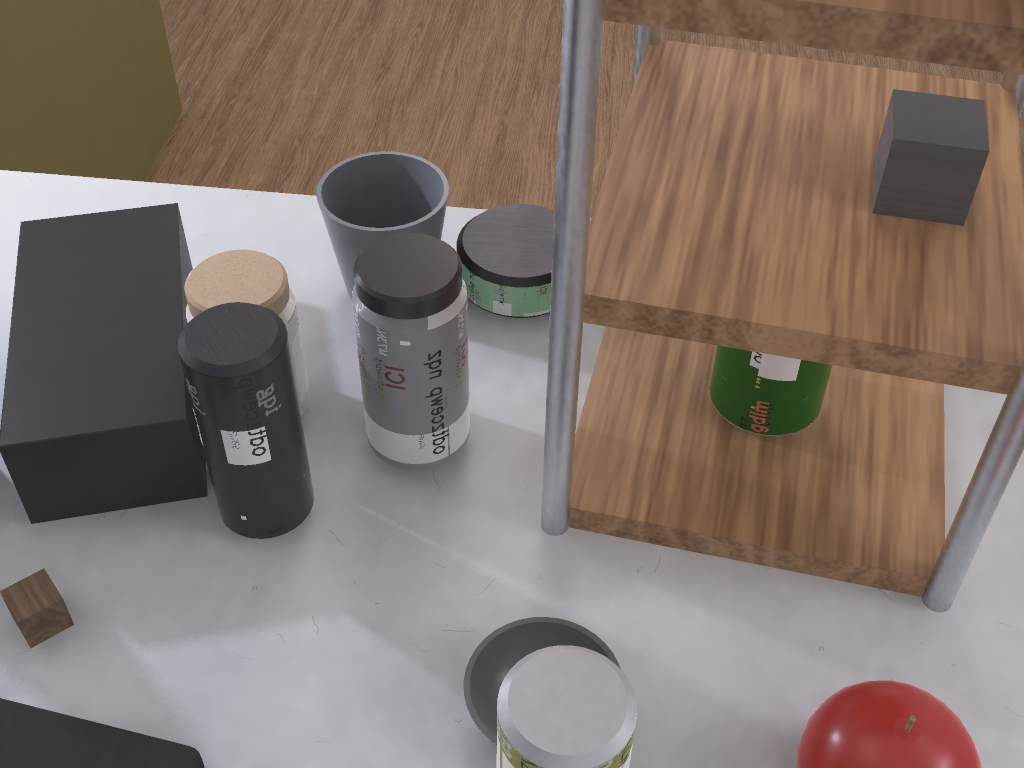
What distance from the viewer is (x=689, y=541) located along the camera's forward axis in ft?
2.202

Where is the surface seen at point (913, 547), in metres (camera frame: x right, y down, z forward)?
(0.215, 0.088, 0.658)

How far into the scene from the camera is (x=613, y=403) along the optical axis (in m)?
0.731

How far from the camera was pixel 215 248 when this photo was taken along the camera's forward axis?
856 millimetres

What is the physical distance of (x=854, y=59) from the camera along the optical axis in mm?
2467

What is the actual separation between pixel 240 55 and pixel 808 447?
79.11 inches

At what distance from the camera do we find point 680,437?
712 millimetres

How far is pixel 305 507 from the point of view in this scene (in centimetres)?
68.0

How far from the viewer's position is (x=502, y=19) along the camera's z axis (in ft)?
8.414

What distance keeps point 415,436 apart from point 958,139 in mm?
320

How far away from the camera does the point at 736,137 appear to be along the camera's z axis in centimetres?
65.4

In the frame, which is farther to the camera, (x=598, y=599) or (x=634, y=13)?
(x=598, y=599)

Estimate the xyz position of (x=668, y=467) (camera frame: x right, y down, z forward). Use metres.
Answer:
(0.089, 0.047, 0.696)

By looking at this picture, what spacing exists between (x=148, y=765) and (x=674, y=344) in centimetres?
39.0

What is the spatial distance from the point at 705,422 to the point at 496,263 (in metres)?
0.175

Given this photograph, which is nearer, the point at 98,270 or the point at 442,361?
the point at 442,361

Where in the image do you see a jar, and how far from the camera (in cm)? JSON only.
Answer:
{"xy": [412, 349], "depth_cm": 64.0}

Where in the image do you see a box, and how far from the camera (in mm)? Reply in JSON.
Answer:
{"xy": [100, 366], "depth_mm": 681}
